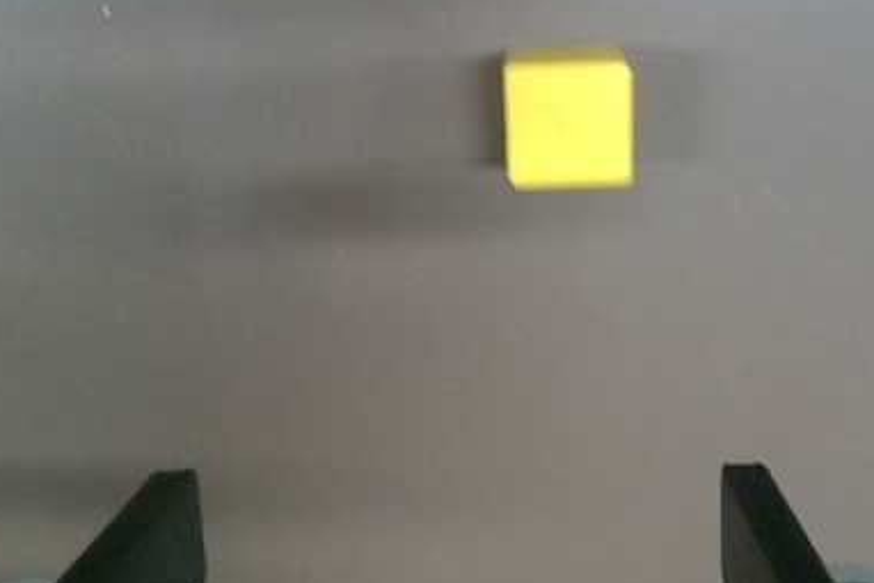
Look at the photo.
Along the approach axis only, how far from the fingertips to the block?
~202 millimetres

How do I reposition the tool tip sideways and up or down so it's aimed at the block?
32 millimetres right; 53 millimetres up

